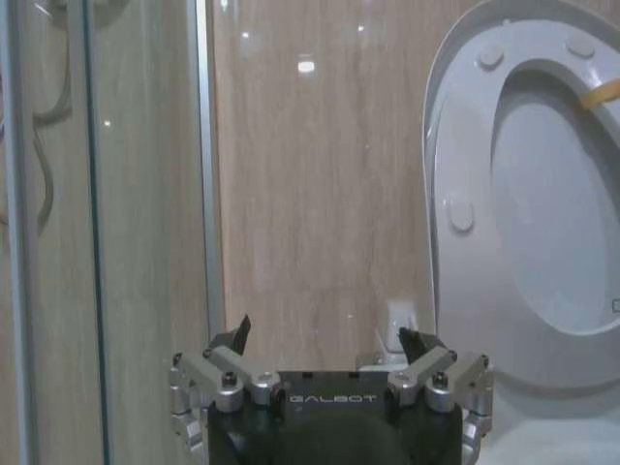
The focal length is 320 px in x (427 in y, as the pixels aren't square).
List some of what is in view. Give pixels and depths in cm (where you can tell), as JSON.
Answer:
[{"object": "raised lid", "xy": [440, 145], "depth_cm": 45.1}, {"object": "shower glass", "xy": [107, 223]}]

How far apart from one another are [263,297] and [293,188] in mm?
198

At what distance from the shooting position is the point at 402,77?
0.736 meters

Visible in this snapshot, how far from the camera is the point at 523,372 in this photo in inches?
16.02

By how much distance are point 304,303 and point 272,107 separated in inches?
13.69

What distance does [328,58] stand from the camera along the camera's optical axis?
29.11 inches

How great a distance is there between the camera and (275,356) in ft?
2.297

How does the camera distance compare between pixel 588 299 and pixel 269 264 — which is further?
pixel 269 264

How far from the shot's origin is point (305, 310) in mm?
704

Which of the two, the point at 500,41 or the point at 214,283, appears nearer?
the point at 500,41

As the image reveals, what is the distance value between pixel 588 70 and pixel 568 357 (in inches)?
12.61

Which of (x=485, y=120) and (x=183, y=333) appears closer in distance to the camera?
(x=485, y=120)

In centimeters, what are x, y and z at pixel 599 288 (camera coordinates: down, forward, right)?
(5.6, 46.0, 41.7)

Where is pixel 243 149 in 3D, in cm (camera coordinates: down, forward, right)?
(-15.1, 72.4, -16.5)

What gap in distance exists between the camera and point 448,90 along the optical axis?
1.587 ft

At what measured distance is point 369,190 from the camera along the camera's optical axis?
2.362 feet

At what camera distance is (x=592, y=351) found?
40.8cm

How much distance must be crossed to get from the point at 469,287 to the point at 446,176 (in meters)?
0.118
